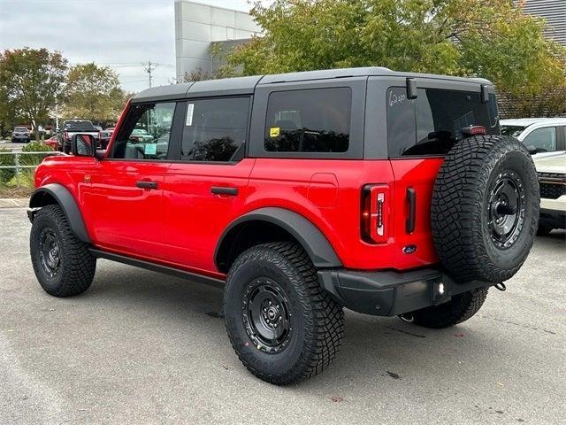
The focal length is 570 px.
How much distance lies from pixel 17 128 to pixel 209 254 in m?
50.2

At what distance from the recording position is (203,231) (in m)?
4.14

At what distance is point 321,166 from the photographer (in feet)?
11.3

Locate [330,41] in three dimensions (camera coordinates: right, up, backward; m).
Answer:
(0.99, 3.58, -11.93)

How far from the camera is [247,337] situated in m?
3.80

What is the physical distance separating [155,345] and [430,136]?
2.53 meters

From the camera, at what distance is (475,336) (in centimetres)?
458

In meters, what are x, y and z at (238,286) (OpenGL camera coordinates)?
(-0.30, -0.49, -3.80)

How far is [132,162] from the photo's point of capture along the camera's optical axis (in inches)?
188

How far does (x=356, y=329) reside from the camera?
15.6 ft

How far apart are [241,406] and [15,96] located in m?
39.5

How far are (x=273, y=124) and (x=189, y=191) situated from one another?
0.85 metres

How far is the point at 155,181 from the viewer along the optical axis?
449 cm

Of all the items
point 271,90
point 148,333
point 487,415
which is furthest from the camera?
point 148,333

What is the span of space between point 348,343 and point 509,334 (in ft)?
4.44

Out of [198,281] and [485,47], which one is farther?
[485,47]

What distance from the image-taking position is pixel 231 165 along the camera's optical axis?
13.1ft

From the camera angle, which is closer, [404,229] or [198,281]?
[404,229]

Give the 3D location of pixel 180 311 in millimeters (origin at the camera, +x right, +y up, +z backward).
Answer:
(-938, -905, -5234)

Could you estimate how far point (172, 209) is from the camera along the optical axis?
4.36m

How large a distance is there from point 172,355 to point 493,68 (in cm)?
1107

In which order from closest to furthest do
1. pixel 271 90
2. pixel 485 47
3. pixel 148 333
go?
pixel 271 90 < pixel 148 333 < pixel 485 47

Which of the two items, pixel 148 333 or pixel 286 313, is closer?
pixel 286 313
